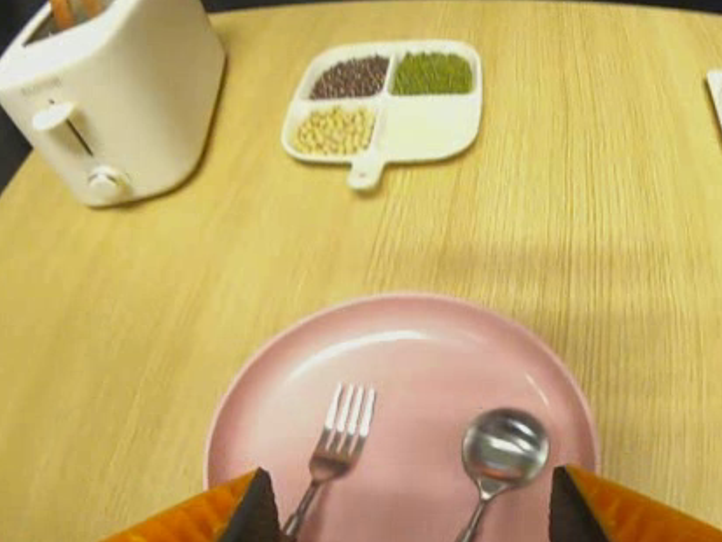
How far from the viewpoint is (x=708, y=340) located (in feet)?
0.945

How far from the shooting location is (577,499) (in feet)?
0.410

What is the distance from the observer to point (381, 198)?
0.407 metres

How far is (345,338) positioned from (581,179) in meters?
0.209

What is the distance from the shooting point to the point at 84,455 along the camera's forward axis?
332mm

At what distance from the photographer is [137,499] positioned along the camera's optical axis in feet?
1.014

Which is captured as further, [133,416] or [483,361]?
[133,416]

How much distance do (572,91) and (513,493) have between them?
36.4cm

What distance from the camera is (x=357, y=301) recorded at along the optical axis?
0.323 m

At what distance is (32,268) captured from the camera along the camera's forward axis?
440mm

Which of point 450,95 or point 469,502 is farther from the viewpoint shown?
point 450,95

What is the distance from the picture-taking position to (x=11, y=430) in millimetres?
353

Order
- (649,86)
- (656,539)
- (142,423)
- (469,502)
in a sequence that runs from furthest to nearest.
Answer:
(649,86) > (142,423) > (469,502) > (656,539)

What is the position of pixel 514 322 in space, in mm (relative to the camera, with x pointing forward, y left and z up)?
(298, -82, -32)

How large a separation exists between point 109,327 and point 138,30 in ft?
0.800

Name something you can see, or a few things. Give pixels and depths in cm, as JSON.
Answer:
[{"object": "plate", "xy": [399, 368], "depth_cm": 31.7}]

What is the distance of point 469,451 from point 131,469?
0.209 meters

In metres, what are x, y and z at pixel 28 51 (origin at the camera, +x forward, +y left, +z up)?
(0.333, 0.244, 0.176)
